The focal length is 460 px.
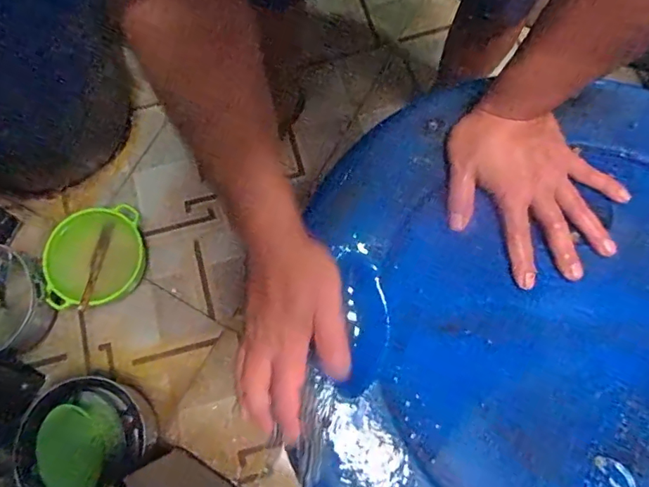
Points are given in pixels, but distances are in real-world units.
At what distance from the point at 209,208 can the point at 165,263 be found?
0.546 ft

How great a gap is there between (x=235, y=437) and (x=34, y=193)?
687mm

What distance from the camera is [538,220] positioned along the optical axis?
0.437m

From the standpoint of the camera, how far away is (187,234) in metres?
1.059

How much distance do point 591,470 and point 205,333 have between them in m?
0.790

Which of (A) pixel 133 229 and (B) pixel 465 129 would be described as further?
(A) pixel 133 229

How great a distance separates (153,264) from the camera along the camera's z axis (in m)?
1.029

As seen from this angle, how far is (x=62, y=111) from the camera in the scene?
0.954 m

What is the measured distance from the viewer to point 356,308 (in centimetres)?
42.7

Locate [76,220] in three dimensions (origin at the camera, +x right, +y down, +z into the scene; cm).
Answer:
(-55.9, -5.0, 98.6)

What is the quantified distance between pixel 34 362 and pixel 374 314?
880 mm

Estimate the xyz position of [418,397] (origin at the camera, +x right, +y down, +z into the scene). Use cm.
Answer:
(7.9, 13.4, 40.8)

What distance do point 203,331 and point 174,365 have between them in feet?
0.315

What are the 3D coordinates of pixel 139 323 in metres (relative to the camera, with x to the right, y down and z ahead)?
(-0.418, 0.180, 0.996)

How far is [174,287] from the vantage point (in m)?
1.026

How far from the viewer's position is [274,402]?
1.228ft

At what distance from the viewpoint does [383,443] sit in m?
0.385

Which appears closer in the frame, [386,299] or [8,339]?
[386,299]

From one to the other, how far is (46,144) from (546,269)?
38.82 inches

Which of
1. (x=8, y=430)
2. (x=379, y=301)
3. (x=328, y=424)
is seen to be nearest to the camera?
(x=328, y=424)

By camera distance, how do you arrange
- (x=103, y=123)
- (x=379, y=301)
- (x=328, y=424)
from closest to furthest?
(x=328, y=424)
(x=379, y=301)
(x=103, y=123)

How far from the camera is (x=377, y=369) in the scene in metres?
0.407

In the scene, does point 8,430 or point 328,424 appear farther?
point 8,430
